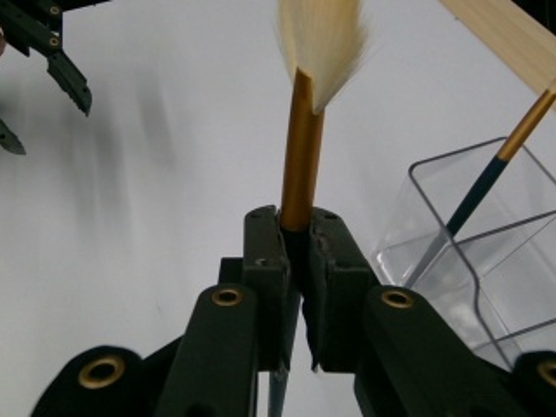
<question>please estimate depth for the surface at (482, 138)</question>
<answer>32.9 cm</answer>
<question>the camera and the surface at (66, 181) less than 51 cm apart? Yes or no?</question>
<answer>yes</answer>
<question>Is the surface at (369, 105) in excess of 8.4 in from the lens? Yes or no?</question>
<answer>yes</answer>
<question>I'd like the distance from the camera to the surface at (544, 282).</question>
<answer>21.1 cm</answer>
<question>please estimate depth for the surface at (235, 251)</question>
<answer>28.1 cm</answer>
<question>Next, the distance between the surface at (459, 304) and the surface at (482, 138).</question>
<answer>20.3 cm</answer>
